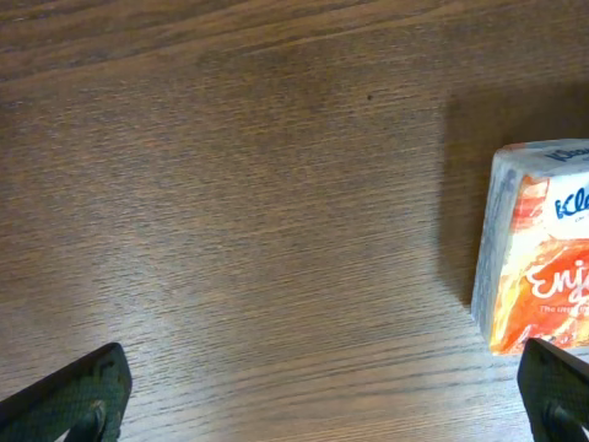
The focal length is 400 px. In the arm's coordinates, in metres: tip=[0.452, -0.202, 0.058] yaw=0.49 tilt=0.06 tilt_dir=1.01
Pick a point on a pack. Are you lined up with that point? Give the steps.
Pack: at (572, 246)
Spot straight below the gripper: (315, 241)
Offset right in the picture ≈ 0.081 m
Offset up in the picture ≈ 0.011 m
Picture right, in the arm's axes = (cos(yaw), sin(yaw)) = (cos(0.49), sin(0.49)) = (0.882, 0.471)
Picture up, in the arm's axes = (-sin(yaw), cos(yaw)) = (-0.471, 0.882)
Move = offset right × picture right + offset up × picture up = 0.081 × (0.882, 0.471) + 0.011 × (-0.471, 0.882) = (0.066, 0.048) m
Goal = tip + move = (0.452, -0.202) + (0.066, 0.048) = (0.518, -0.154) m
Length of the move = √(0.066² + 0.048²) = 0.082 m
Lined up (within 0.02 m)? 0.082 ≥ 0.02, so no
